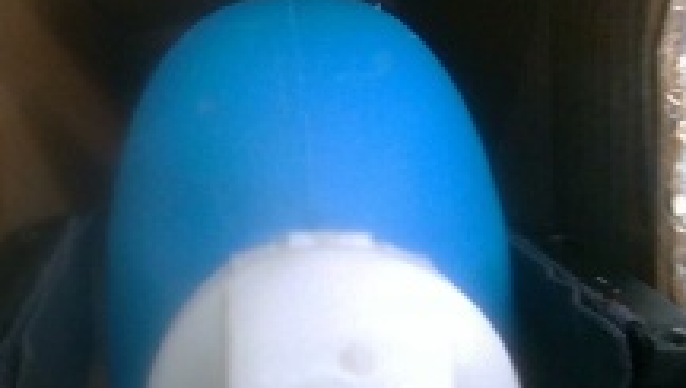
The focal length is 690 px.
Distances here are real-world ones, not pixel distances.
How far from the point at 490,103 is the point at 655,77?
0.055 m

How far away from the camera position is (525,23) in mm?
129

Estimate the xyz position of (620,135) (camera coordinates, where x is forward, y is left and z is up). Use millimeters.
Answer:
(102, -37, 8)

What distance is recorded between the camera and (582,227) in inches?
3.81

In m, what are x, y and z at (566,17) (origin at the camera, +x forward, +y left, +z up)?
(0.115, -0.033, 0.027)

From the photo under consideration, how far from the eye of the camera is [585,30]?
0.109 meters

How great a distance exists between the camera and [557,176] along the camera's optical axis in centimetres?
10.3

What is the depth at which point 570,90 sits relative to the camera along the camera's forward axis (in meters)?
0.115

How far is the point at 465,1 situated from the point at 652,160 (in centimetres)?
7.3

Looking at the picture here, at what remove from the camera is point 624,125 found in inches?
3.99

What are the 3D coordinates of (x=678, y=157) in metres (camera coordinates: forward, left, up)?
(0.094, -0.040, 0.004)

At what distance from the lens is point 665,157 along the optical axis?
0.309ft

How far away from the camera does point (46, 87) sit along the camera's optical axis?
136mm

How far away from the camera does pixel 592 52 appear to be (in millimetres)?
108
